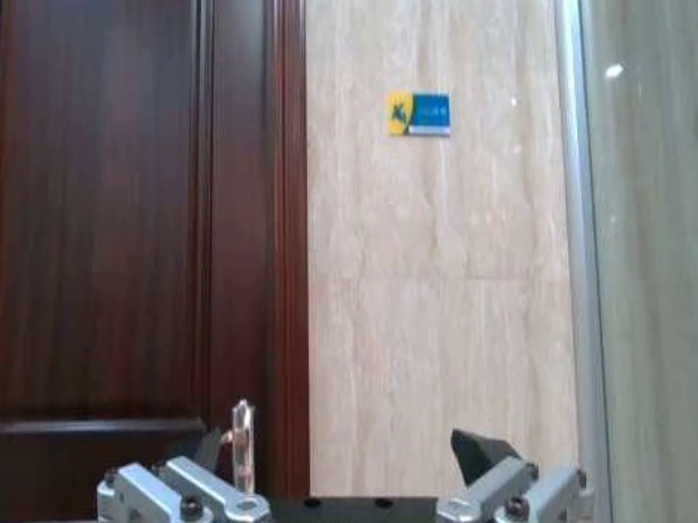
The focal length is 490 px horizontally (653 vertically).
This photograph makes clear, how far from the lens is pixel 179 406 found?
0.896 metres

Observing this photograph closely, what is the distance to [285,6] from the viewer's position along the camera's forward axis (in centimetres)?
88.5

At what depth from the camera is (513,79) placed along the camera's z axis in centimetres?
96.2

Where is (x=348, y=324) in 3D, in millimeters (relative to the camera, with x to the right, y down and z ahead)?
(-3, 84, 863)

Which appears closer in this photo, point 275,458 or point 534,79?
point 275,458

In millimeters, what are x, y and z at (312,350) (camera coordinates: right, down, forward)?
(-66, 118, 849)

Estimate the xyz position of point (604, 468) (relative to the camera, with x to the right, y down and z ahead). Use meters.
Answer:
(0.447, 0.274, 0.875)

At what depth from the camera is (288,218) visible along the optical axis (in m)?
0.844

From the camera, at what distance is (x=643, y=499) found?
2.847 ft

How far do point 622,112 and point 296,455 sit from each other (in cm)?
75.5

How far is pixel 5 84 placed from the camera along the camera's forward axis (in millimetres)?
907

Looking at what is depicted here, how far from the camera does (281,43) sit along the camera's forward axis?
87.9 centimetres

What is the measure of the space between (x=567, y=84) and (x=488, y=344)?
1.319ft

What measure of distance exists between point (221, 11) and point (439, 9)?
1.426ft

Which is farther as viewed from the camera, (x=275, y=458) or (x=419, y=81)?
(x=419, y=81)

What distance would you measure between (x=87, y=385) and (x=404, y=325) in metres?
0.600

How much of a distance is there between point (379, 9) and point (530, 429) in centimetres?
64.6

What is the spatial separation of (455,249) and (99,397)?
0.699m

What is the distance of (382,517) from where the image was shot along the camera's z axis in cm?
13.1

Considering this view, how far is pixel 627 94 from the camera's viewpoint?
94.3 centimetres
